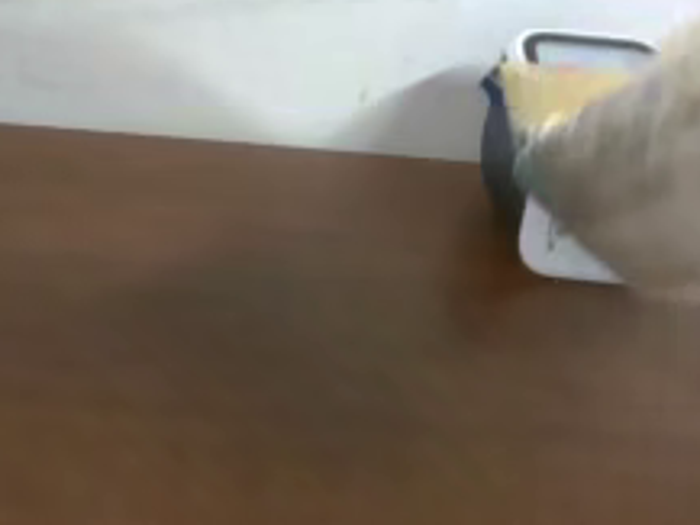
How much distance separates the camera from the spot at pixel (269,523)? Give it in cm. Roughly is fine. 36
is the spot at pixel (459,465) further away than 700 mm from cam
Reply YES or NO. NO
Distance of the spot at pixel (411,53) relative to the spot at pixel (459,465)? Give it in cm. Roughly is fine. 30
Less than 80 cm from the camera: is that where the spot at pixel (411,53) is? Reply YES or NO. YES
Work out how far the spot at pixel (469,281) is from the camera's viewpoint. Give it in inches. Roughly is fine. 21
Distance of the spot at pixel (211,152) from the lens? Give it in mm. 617
